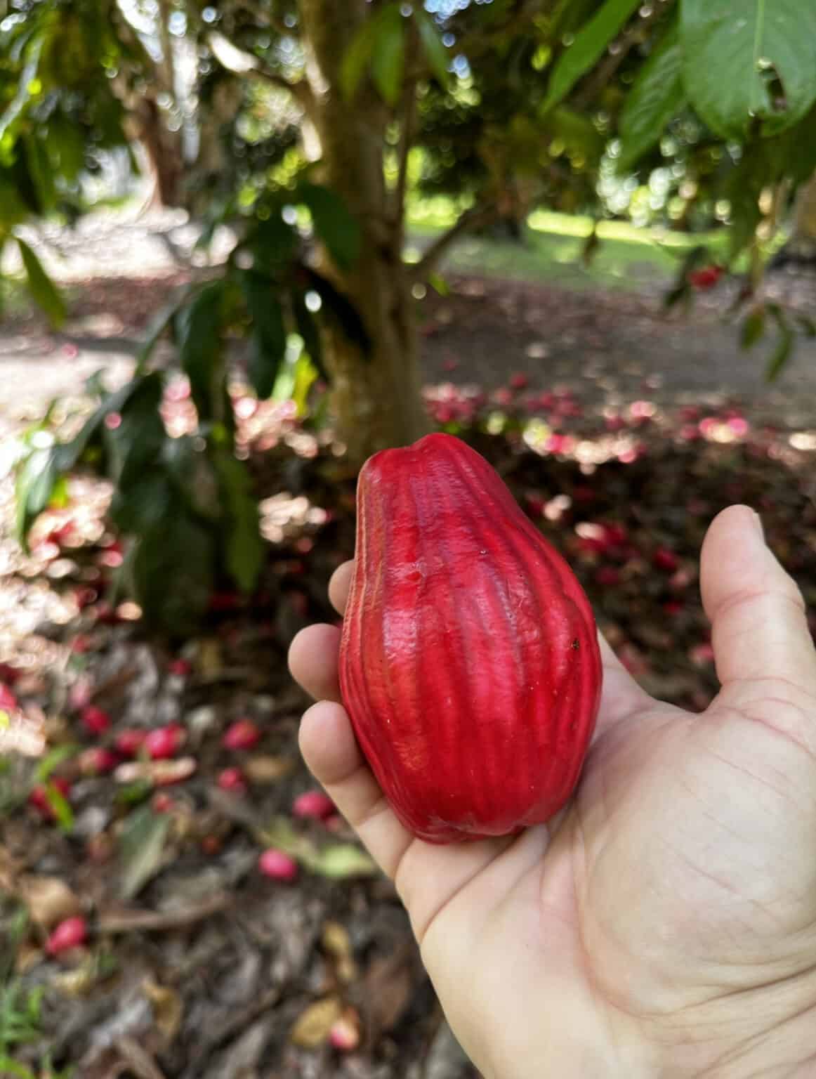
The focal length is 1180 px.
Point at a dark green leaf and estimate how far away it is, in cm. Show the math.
Location: (652, 100)
Edge pixels: (623, 171), (676, 25)
Size in pixels = √((676 − 623)² + (171 − 25)²) = 155 px
True size ≈ 10.6 cm
Distance from the camera = focal length × true size ÷ size in pixels = 1180 × 10.6 ÷ 155 = 80.7 cm
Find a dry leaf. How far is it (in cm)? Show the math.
Location: (340, 950)
Edge pixels: (330, 921), (350, 984)
Size in pixels = √((350 − 330)² + (984 − 921)²) = 66 px
True size ≈ 7.0 cm
Distance from the camera = focal length × true size ÷ size in pixels = 1180 × 7.0 ÷ 66 = 125.2 cm
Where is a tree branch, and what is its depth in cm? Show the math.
Location: (404, 145)
Edge pixels: (398, 257), (413, 22)
Size in pixels = √((413 − 398)² + (257 − 22)²) = 235 px
True size ≈ 31.1 cm
Distance from the camera = focal length × true size ÷ size in pixels = 1180 × 31.1 ÷ 235 = 156.2 cm
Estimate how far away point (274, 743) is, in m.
1.51
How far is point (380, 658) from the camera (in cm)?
84.0
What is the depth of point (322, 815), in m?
1.39
